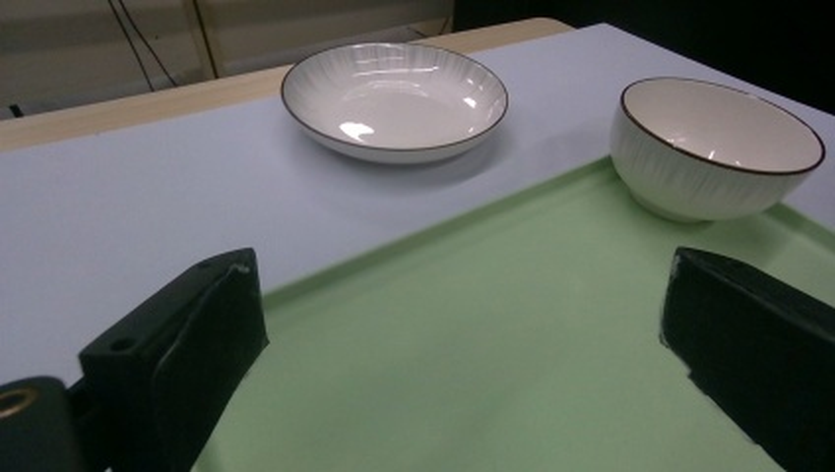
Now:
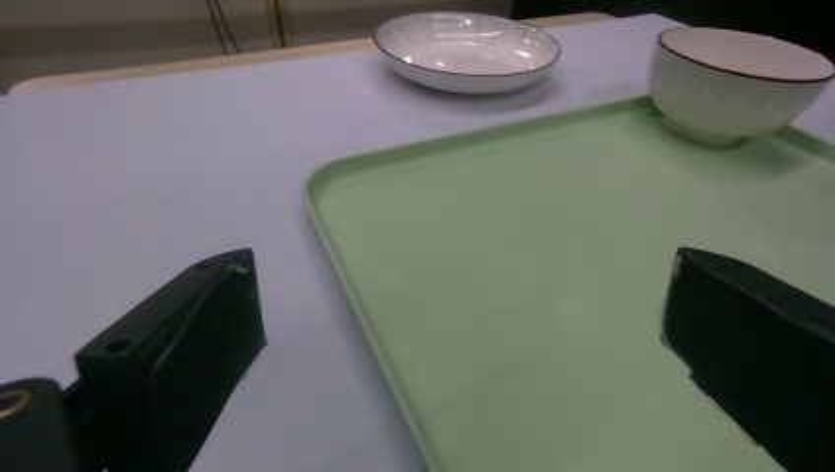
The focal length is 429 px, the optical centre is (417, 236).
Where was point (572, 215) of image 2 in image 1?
[533, 360]
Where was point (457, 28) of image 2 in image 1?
[387, 63]
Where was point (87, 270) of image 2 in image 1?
out of view
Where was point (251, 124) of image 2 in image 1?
[120, 232]
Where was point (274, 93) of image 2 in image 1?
[157, 173]
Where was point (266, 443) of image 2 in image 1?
out of view
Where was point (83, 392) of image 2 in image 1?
on the gripper
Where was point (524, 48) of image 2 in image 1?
[467, 90]
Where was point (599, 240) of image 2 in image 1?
[568, 403]
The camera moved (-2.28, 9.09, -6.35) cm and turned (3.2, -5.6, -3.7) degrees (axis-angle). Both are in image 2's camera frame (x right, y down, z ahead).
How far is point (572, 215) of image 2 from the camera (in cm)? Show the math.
Same point in image 1: (533, 360)
Lens distortion: small
With the camera's turn undone = (533, 360) rotated by (-3.2, 5.6, 3.7) degrees = (572, 400)
Parallax in y = 400 − 215 = 185 px
Pixels from centre = 400 − 236 = 164 px
Depth = (focal length × move down − pixels from centre × move ahead) / parallax = (429 × 9.09 − 164 × (-6.35)) / 185 = (3899.61 − (-1041.4)) / 185 = 4941.01 / 185 = 26.7 cm
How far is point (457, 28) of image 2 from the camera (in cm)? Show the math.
Same point in image 1: (387, 63)
Lens distortion: small
With the camera's turn undone = (387, 63) rotated by (-3.2, 5.6, 3.7) degrees = (439, 90)
Parallax in y = 90 − 28 = 62 px
Pixels from centre = 90 − 236 = -146 px
Depth = (focal length × move down − pixels from centre × move ahead) / parallax = (429 × 9.09 − (-146) × (-6.35)) / 62 = (3899.61 − 927.1) / 62 = 2972.51 / 62 = 47.9 cm
